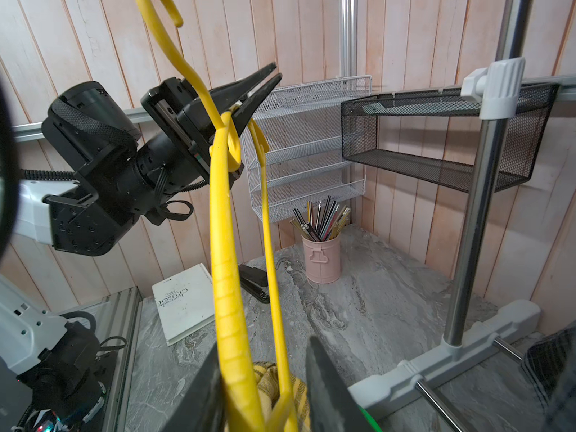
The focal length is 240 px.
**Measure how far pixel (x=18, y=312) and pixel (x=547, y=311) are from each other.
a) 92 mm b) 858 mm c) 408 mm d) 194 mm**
b) 858 mm

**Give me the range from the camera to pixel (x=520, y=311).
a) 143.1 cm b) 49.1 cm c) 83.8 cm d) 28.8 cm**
b) 49.1 cm

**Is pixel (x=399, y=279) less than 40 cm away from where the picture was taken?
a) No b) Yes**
a) No

